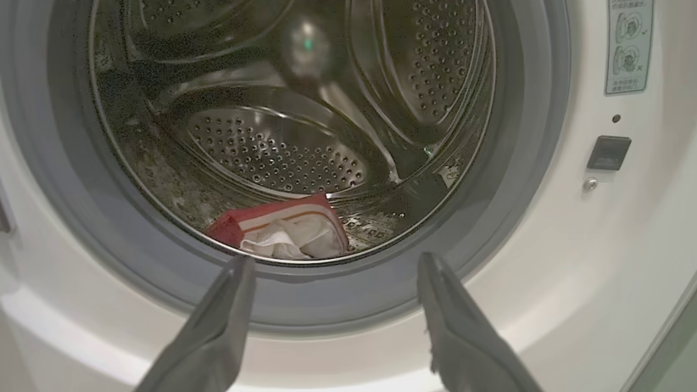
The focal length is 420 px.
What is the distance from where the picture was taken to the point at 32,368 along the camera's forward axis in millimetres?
323

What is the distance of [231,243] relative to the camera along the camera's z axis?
438 millimetres

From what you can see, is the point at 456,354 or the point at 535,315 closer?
the point at 456,354

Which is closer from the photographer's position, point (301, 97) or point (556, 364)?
point (556, 364)

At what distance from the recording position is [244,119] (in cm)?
61.5

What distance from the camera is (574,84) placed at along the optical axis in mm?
249

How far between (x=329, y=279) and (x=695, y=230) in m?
0.275

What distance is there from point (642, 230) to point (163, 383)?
1.024 ft

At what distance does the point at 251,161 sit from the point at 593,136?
0.495 m

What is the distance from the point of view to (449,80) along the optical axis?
600 mm

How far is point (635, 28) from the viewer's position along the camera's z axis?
0.232 meters

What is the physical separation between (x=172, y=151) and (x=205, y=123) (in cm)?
6.3

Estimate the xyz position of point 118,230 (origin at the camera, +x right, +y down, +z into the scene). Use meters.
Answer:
(-0.162, 0.024, 0.290)

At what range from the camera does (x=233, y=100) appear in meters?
0.599

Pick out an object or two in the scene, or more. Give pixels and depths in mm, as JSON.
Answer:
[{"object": "steel drum", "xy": [283, 58], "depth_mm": 572}]

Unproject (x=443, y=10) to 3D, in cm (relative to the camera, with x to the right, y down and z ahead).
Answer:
(12.4, -24.5, 55.9)

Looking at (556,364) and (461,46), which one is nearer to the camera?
(556,364)

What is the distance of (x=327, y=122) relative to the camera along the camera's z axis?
2.040ft
